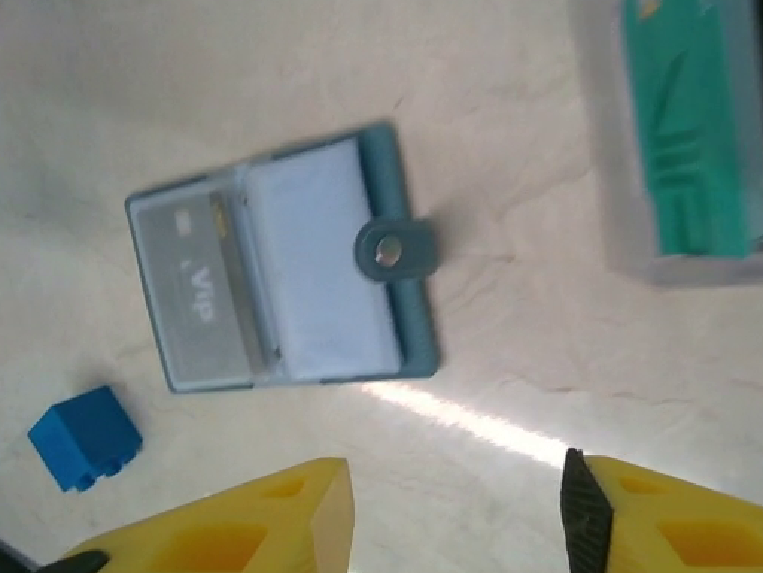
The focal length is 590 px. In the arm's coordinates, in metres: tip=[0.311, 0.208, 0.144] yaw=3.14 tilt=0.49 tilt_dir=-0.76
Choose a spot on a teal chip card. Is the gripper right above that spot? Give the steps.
Teal chip card: at (683, 85)
Spot straight below the gripper: (589, 318)
Error right in the picture ≈ 0.030 m
Error up in the picture ≈ 0.074 m
Picture right, in the arm's axes = (cos(yaw), sin(yaw)) = (cos(3.14), sin(3.14)) = (-1.000, 0.002)
Picture up, in the arm's axes = (-sin(yaw), cos(yaw)) = (-0.002, -1.000)
Move = error right × picture right + error up × picture up = 0.030 × (-1.000, 0.002) + 0.074 × (-0.002, -1.000) = (-0.030, -0.074) m
Goal = tip + move = (0.311, 0.208) + (-0.030, -0.074) = (0.281, 0.134) m
Distance to move = √((-0.030)² + (-0.074)²) = 0.080 m
Lined up (within 0.02 m)? 0.080 ≥ 0.02, so no
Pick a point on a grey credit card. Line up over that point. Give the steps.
Grey credit card: at (197, 287)
Spot straight below the gripper: (589, 318)
Error right in the picture ≈ -0.180 m
Error up in the picture ≈ 0.004 m
Picture right, in the arm's axes = (cos(yaw), sin(yaw)) = (cos(3.14), sin(3.14)) = (-1.000, 0.002)
Picture up, in the arm's axes = (-sin(yaw), cos(yaw)) = (-0.002, -1.000)
Move = error right × picture right + error up × picture up = -0.180 × (-1.000, 0.002) + 0.004 × (-0.002, -1.000) = (0.180, -0.004) m
Goal = tip + move = (0.311, 0.208) + (0.180, -0.004) = (0.491, 0.204) m
Distance to move = √(0.180² + (-0.004)²) = 0.180 m
Lined up before moving (within 0.02 m)? 0.180 ≥ 0.02, so no
